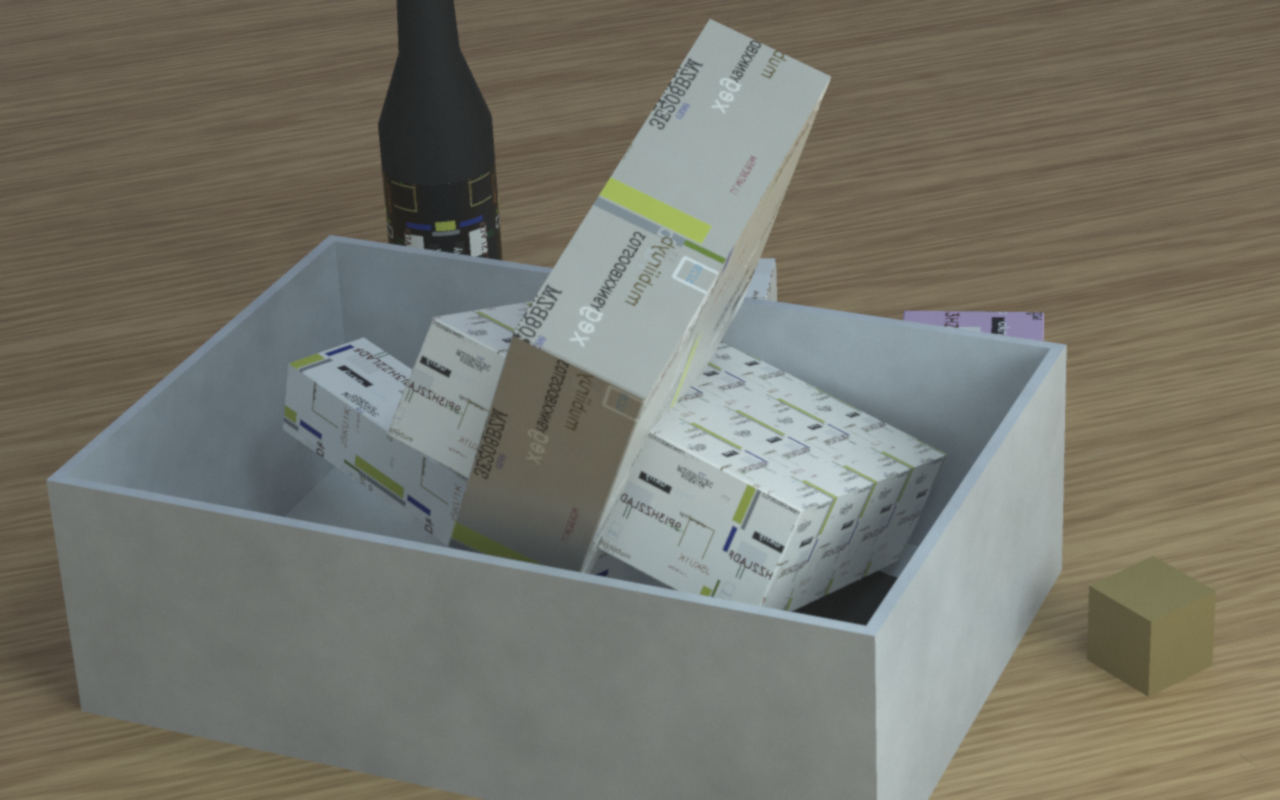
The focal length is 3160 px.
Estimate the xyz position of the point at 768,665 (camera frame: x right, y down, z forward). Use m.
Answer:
(0.051, 0.106, 1.258)

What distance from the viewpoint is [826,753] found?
1.267m

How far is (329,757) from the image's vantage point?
1378 millimetres

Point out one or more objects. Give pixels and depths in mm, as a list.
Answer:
- box [637,301]: 1242 mm

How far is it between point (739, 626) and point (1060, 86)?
840 mm

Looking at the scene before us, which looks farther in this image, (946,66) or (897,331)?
(946,66)

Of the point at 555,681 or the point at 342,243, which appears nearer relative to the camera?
the point at 555,681

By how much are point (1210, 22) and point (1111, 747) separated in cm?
85.0

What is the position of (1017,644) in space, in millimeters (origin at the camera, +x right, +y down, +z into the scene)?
(172, 111, 1439)

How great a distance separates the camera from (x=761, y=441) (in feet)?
4.459

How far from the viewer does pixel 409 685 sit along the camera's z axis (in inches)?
52.75

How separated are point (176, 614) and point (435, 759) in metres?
0.131

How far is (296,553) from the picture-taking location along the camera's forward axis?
1.331 m

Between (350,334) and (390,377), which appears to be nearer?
(390,377)

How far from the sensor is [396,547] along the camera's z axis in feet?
4.290

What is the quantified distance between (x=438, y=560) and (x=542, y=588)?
4.7 centimetres

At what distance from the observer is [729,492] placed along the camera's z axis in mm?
1293

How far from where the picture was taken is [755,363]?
1.490 metres
